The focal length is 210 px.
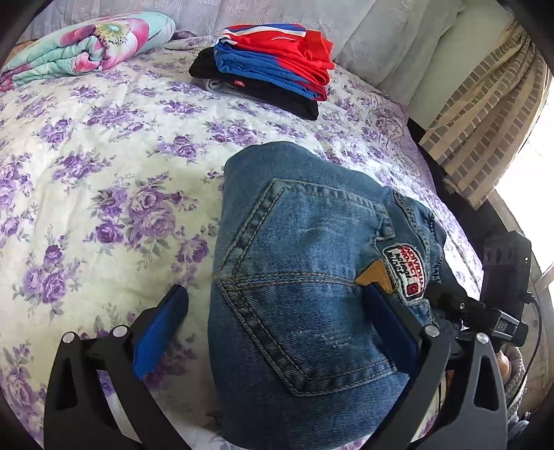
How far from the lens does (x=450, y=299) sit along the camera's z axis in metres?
0.12

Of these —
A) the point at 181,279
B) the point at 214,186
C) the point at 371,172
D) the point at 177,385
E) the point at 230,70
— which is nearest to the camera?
the point at 177,385

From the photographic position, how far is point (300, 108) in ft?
1.26

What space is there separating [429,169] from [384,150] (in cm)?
24.6

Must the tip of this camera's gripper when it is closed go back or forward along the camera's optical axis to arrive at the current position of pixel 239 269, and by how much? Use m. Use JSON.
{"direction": "back", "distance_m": 0.042}

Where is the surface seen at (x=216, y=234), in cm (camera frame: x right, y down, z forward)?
(-3.9, 0.4, 14.1)

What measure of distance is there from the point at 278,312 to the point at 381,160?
0.52 m

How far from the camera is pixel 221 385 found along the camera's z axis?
72 millimetres

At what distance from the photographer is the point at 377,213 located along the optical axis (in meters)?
0.13

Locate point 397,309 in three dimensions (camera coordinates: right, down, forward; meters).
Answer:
(0.054, 0.036, 0.078)

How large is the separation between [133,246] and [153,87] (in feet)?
0.94

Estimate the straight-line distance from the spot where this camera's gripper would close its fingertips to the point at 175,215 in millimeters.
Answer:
81

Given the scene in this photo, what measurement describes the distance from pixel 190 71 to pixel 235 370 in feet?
1.31

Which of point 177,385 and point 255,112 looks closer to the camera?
point 177,385

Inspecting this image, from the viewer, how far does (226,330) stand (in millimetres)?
80

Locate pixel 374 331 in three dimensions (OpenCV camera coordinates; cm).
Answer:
(4.9, 5.0, 8.7)

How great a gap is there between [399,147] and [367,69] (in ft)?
1.15

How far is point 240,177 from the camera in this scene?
12.3cm

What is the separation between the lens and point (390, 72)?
0.63 m

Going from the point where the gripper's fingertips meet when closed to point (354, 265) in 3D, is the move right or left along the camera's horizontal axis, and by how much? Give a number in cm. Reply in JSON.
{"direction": "right", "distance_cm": 4.2}

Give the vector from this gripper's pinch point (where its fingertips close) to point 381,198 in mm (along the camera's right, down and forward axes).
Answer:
(82, -58, 18)

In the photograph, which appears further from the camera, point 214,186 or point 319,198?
point 214,186

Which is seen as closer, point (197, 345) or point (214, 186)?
point (197, 345)

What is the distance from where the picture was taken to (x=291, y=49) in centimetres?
28.4

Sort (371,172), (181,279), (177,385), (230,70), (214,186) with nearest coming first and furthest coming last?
(177,385)
(181,279)
(214,186)
(230,70)
(371,172)

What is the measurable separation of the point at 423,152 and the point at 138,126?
853mm

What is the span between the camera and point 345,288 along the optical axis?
9.4 centimetres
